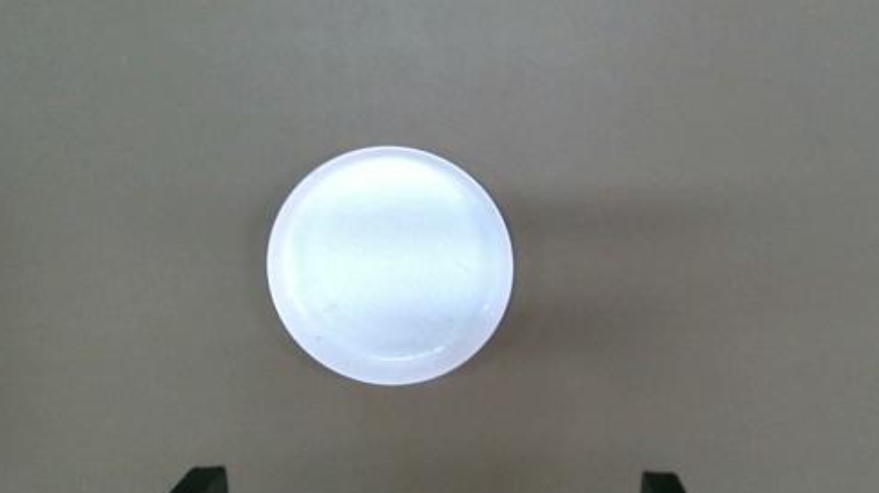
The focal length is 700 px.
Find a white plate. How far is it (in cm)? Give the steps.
Location: (390, 260)
Edges: (267, 266), (513, 266)
Size in the image = 513 - 267 = 246 px
True size ≈ 18.6 cm
Distance from the camera = focal length · true size / size in the image = 700 · 18.6 / 246 = 52.9 cm
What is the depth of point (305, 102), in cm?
52.2
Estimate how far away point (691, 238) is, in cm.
55.0
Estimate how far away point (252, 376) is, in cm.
55.7
